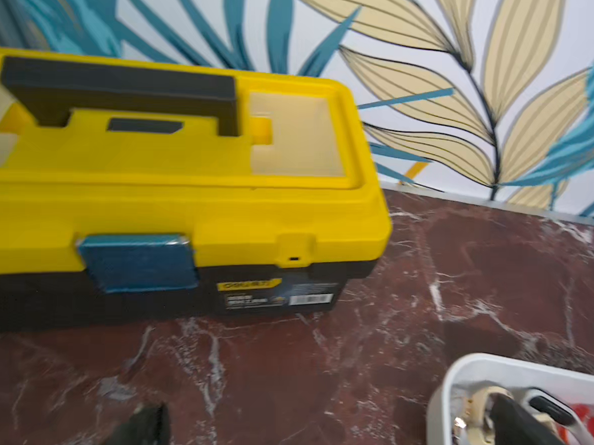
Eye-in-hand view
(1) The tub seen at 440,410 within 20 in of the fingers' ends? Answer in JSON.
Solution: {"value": true}
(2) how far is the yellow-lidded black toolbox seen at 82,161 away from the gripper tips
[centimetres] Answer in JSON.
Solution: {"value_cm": 21.4}
